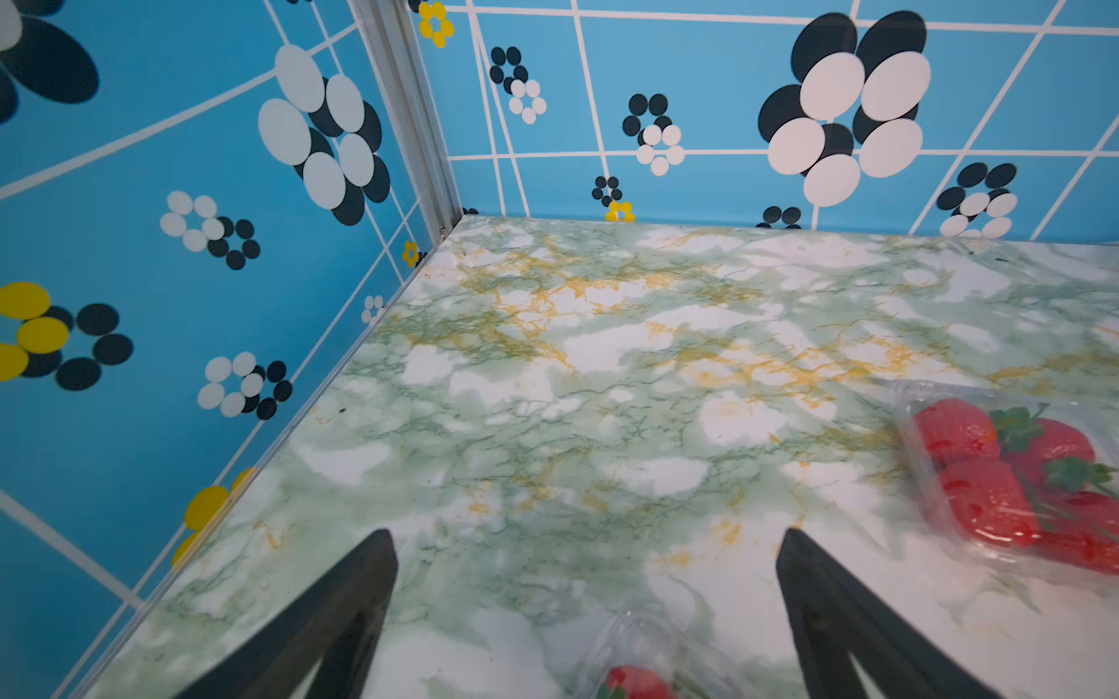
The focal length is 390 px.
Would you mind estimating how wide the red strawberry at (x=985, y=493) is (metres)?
0.04 metres
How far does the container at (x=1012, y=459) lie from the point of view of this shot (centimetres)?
21 centimetres
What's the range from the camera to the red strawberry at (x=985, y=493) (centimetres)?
20 centimetres
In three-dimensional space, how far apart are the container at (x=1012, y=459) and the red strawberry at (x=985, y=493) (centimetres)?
3 centimetres
